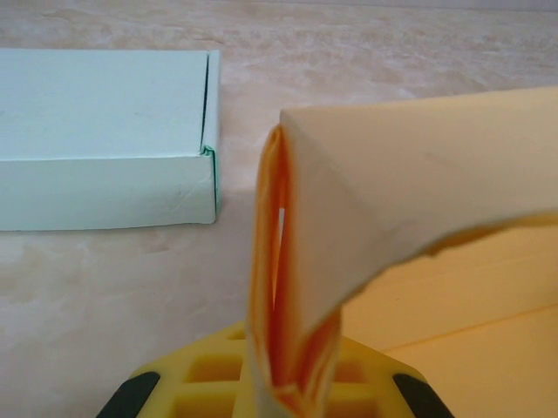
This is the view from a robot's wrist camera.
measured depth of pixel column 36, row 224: 157 mm
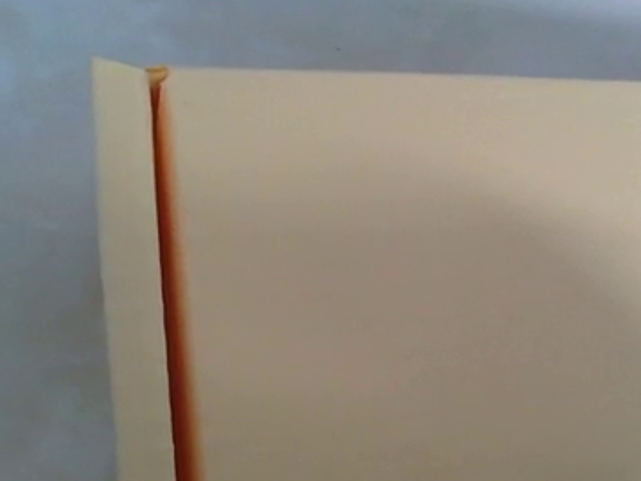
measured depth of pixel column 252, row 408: 87 mm
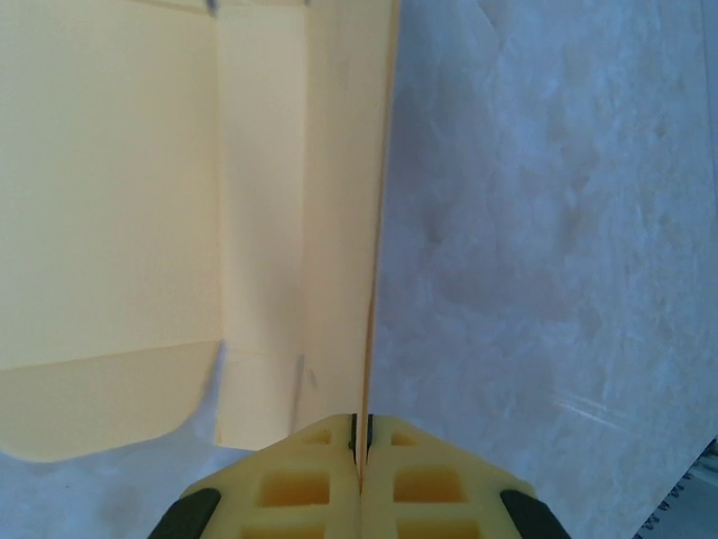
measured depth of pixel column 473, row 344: 293 mm
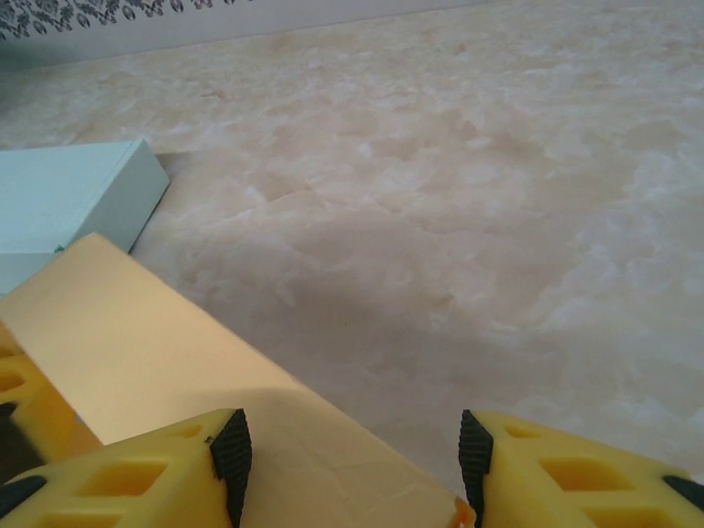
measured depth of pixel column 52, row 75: 510 mm
